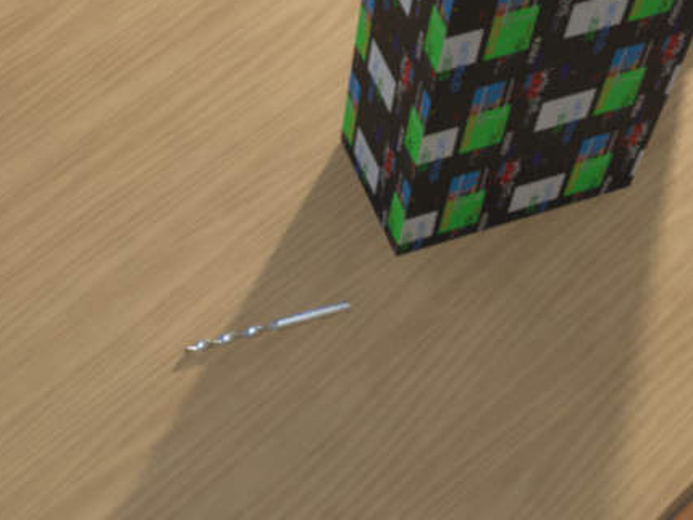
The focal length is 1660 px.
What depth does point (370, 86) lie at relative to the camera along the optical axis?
0.574m

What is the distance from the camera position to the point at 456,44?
50.0cm

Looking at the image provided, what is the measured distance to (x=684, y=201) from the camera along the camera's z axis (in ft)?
2.061

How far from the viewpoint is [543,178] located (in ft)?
1.953

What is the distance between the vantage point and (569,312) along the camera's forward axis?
1.962 feet

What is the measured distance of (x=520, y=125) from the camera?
0.556 metres

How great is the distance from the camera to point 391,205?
0.590 metres

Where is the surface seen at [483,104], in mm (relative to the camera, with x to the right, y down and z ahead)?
(44, -50, 535)

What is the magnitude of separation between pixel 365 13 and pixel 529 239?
112 millimetres

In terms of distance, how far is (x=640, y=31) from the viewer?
21.06 inches

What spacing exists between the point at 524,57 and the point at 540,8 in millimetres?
24

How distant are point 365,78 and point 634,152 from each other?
0.105 meters

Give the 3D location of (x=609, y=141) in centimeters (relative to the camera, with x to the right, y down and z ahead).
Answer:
(9.4, -4.2, 59.1)

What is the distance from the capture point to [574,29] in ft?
1.701

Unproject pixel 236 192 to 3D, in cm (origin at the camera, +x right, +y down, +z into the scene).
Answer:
(-4.1, -2.5, 61.2)
